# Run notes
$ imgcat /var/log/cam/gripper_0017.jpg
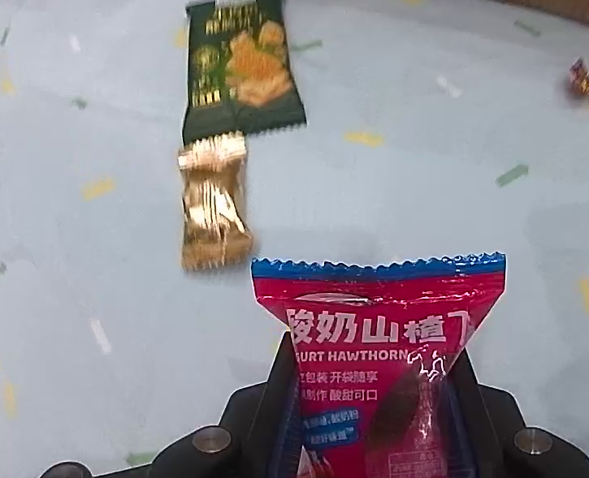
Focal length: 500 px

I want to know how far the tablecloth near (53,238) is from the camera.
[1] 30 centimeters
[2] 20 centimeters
[2] 20 centimeters
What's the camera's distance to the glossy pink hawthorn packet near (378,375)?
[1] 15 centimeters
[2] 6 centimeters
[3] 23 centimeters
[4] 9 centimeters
[4] 9 centimeters
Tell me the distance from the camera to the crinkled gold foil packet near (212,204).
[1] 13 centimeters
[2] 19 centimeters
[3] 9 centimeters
[2] 19 centimeters
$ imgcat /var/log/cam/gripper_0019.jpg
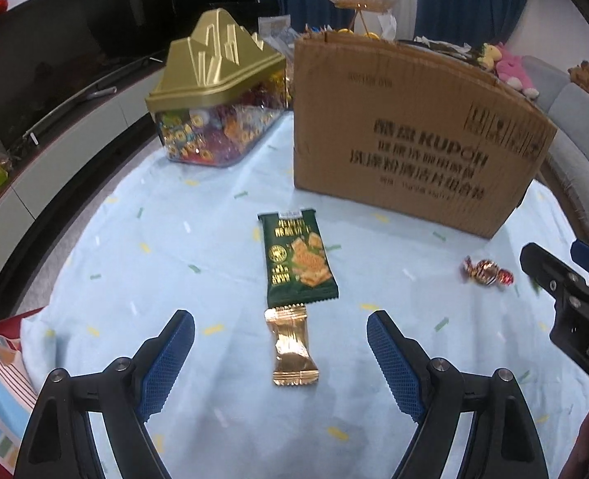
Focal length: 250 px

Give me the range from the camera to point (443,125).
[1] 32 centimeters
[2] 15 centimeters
[2] 15 centimeters
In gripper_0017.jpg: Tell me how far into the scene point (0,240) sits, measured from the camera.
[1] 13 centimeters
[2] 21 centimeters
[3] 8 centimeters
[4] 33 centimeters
[2] 21 centimeters
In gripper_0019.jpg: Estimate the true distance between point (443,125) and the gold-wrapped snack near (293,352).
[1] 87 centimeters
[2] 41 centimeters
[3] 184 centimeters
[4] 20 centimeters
[4] 20 centimeters
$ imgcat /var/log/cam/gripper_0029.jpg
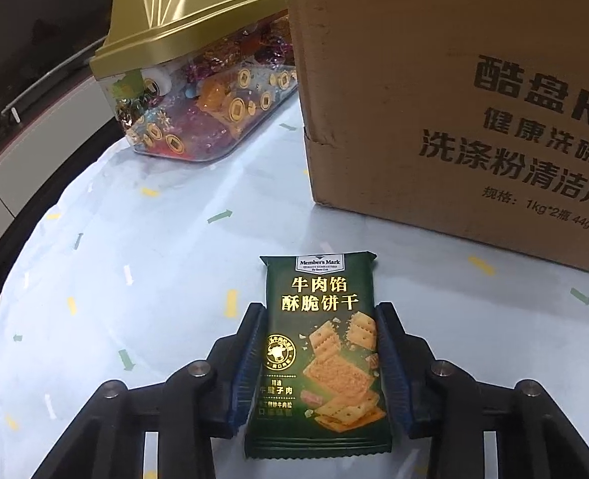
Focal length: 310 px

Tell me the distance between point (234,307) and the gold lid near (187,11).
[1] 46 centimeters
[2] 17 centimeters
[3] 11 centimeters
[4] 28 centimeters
[2] 17 centimeters
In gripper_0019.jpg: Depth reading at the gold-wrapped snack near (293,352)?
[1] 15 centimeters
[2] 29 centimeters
[1] 15 centimeters
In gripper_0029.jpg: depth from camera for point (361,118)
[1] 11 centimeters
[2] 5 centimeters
[1] 11 centimeters
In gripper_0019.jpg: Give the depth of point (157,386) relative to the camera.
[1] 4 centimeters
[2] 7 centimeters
[2] 7 centimeters
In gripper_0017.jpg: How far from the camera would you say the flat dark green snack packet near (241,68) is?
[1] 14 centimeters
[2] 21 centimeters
[2] 21 centimeters
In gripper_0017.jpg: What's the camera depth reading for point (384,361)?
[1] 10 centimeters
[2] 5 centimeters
[1] 10 centimeters
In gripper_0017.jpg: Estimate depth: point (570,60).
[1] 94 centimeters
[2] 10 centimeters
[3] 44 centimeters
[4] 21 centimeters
[4] 21 centimeters
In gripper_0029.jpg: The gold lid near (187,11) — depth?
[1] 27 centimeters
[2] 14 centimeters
[2] 14 centimeters
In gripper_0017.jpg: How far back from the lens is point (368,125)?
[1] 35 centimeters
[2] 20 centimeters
[2] 20 centimeters
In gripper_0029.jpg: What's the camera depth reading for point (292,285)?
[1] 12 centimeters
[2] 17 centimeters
[1] 12 centimeters
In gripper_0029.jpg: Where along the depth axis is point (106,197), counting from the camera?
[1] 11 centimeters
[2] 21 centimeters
[2] 21 centimeters
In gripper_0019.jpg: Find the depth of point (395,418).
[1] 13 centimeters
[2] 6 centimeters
[1] 13 centimeters
